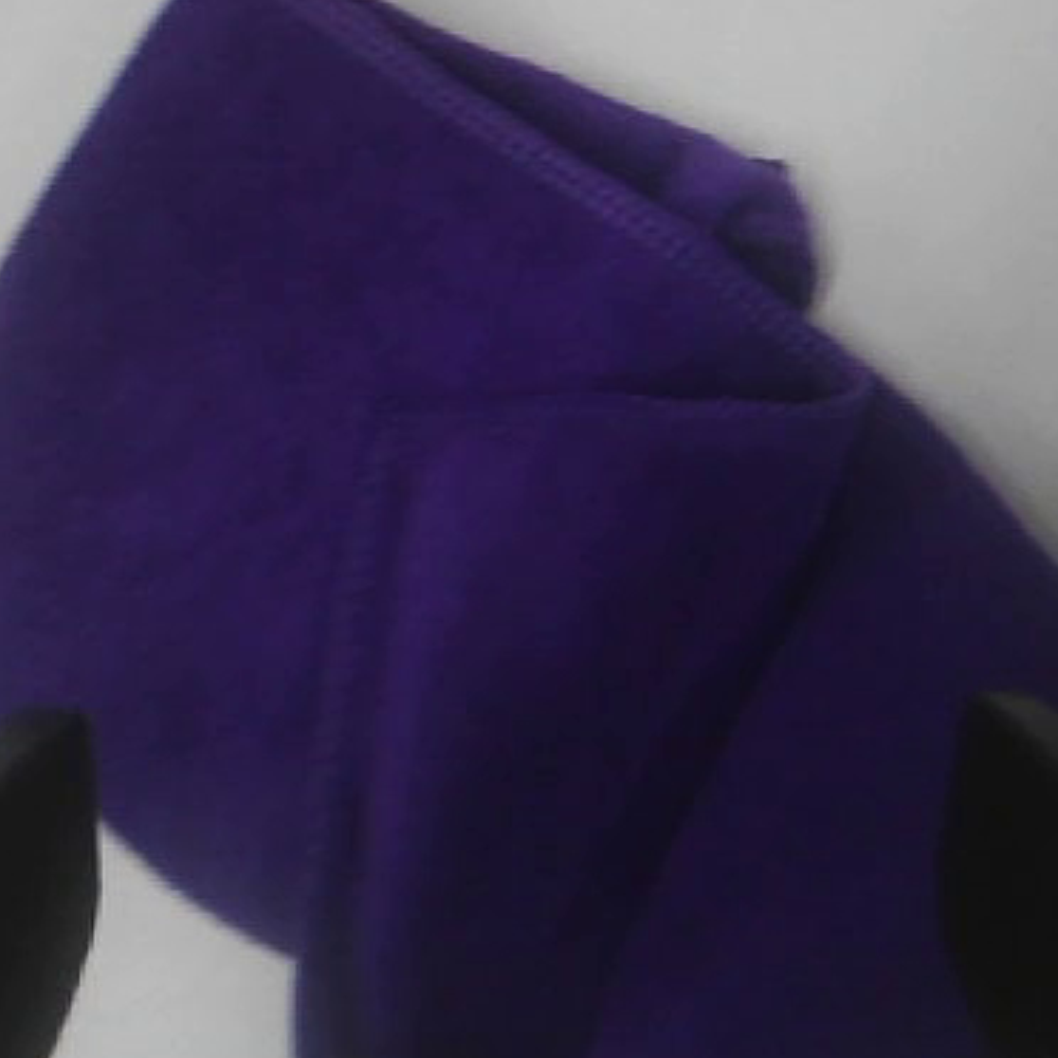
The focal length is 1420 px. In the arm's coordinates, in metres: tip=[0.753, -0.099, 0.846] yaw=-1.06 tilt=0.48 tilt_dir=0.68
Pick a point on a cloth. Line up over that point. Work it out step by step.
Cloth: pixel (521, 615)
Spot straight below the gripper: (551, 719)
Gap right in the picture ≈ -0.004 m
Gap up in the picture ≈ 0.015 m
Picture right, in the arm's axes = (cos(yaw), sin(yaw)) = (cos(-1.06), sin(-1.06)) = (0.489, -0.872)
Picture up, in the arm's axes = (-sin(yaw), cos(yaw)) = (0.872, 0.489)
Move = gap right × picture right + gap up × picture up = -0.004 × (0.489, -0.872) + 0.015 × (0.872, 0.489) = (0.011, 0.011) m
Goal = tip + move = (0.753, -0.099) + (0.011, 0.011) = (0.764, -0.088) m
Distance to move = √(0.011² + 0.011²) = 0.016 m
Already lined up (within 0.02 m)? 0.016 < 0.02, so yes
